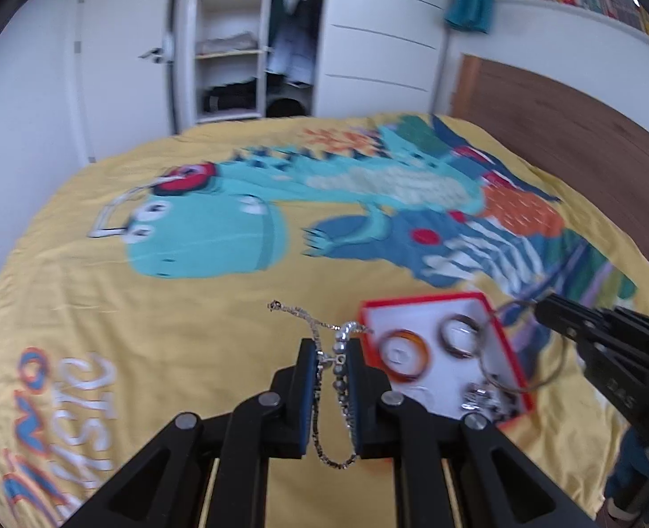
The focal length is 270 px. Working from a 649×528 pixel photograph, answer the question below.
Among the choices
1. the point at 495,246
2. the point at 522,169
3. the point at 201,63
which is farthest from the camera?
the point at 201,63

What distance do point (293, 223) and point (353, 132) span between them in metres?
0.634

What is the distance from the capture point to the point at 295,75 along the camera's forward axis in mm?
1180

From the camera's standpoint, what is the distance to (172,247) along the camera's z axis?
443 mm

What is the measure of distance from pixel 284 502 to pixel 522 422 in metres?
0.320

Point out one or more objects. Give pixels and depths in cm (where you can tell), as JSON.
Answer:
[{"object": "orange bangle", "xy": [404, 355]}, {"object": "silver chain necklace", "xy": [316, 326]}, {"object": "red-rimmed white jewelry box", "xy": [443, 372], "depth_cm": 31.8}, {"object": "wooden headboard", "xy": [579, 144]}, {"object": "bedspread", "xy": [200, 331], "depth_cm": 33.4}, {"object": "hoop", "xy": [504, 354]}]

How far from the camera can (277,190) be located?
0.600 m

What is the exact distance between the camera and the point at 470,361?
0.329m

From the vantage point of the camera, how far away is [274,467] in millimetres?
225

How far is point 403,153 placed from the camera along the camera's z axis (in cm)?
85.6

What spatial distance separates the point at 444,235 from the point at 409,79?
1294mm

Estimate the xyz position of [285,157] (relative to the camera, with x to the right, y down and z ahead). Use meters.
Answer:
(-0.112, -0.305, 0.738)

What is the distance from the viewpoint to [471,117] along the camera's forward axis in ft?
3.696

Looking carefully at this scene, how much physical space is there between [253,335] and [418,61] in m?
1.668

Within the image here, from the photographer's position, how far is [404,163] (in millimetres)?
786

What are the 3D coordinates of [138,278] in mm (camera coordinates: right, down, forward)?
(-314, 21, 384)

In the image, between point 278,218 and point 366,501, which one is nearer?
point 366,501

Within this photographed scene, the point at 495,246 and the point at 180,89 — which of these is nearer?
the point at 495,246
